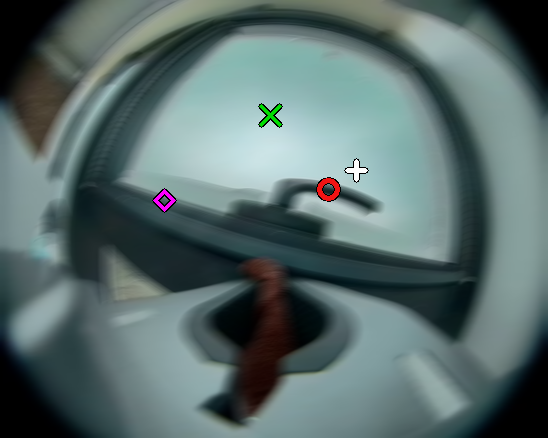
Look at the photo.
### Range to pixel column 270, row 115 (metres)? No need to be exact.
Maybe 0.21 m.

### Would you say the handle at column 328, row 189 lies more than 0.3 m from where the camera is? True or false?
False

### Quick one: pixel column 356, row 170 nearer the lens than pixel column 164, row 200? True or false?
False

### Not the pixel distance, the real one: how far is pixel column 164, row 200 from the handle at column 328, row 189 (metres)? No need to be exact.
The distance is about 0.20 m.

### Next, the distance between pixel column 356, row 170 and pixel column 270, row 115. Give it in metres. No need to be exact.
About 0.18 m apart.

